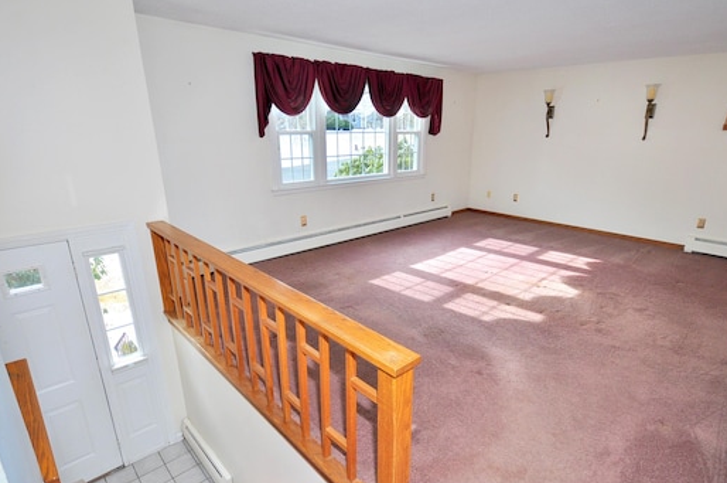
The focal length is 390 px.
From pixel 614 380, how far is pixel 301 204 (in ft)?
11.1

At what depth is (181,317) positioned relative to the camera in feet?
9.75

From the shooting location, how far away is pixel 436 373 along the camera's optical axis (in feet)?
7.72

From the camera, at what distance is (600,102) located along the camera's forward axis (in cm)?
494

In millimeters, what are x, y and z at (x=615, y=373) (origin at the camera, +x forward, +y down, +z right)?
(2305, 802, 1546)

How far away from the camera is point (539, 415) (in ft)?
6.56

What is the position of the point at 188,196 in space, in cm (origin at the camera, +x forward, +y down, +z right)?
(368, -42, -159)

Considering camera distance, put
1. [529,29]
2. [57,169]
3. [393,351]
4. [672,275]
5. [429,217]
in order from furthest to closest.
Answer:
[429,217] > [672,275] > [529,29] > [57,169] > [393,351]

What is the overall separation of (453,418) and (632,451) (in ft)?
2.72

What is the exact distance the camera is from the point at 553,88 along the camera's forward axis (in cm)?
531

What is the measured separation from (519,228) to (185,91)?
14.8 ft

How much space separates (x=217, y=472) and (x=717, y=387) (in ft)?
10.9

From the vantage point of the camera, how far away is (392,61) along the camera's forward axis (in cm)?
488

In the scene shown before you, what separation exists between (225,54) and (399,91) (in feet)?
7.19

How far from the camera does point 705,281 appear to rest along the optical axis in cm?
364

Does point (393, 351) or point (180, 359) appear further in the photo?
point (180, 359)

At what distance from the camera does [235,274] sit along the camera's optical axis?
6.50 feet

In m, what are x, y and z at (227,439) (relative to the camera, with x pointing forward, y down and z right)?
(2.73, 1.36, -0.93)

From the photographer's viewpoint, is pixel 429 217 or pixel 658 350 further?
pixel 429 217

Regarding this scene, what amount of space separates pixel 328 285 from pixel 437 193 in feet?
10.1

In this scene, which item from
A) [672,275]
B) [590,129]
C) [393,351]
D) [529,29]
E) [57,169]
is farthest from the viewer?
[590,129]

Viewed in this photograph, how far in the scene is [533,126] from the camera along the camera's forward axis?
5.64 metres

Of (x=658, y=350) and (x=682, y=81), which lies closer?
(x=658, y=350)
